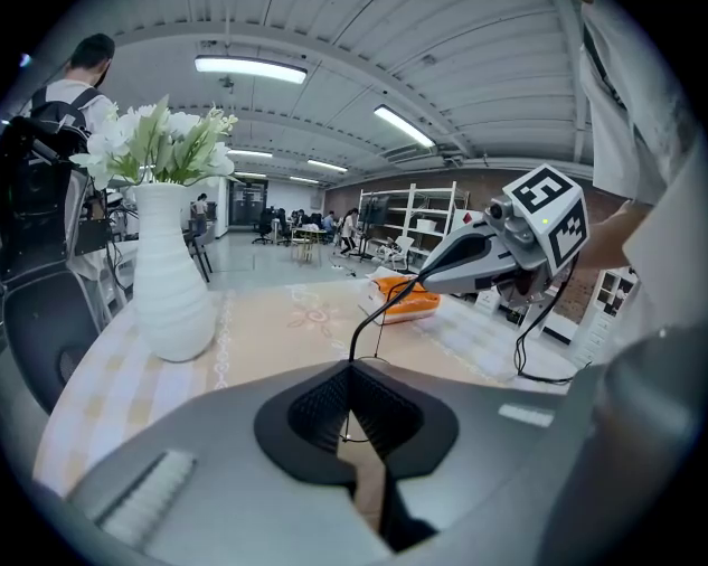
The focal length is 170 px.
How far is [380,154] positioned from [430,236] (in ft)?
7.751

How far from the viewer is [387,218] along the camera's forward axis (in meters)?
4.159

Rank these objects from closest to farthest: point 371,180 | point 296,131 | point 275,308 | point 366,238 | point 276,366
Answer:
point 276,366
point 275,308
point 296,131
point 366,238
point 371,180

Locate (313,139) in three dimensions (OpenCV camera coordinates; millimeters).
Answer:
(-911, -3350, 3103)

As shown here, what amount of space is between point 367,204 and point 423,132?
2.325 metres

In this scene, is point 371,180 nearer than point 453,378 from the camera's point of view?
No

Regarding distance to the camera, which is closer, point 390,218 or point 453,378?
point 453,378

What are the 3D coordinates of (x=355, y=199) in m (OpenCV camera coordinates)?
(0.049, -2.724, 5.120)

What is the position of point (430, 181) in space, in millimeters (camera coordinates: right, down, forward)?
(1874, -2455, 3526)

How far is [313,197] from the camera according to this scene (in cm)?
526.9

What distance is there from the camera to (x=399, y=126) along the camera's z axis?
1.952 metres

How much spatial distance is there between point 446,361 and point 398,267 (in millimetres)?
2831

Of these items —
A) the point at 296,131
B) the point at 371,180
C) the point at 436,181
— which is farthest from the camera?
the point at 371,180

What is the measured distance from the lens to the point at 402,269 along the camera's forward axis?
117.24 inches

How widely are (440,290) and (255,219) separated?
6495 mm

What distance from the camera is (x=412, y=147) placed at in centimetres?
302.9

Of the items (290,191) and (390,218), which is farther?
(290,191)

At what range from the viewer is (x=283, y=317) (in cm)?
28.7

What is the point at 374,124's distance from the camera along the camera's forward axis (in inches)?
97.65

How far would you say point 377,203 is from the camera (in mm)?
4027

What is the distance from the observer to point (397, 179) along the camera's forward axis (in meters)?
4.251

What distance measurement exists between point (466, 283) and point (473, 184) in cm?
400.9

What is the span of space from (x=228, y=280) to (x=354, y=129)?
3.720 metres
